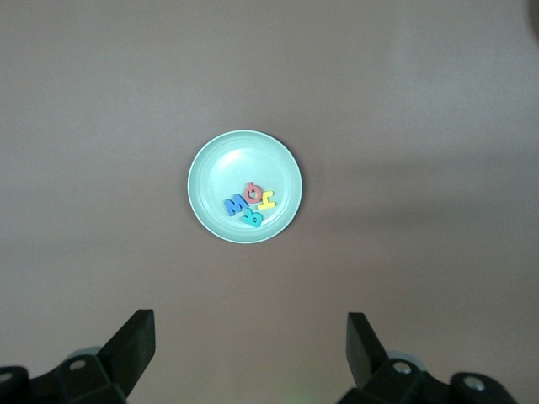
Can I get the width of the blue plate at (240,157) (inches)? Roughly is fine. 8 in
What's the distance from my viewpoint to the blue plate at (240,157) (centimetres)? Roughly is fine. 58 cm
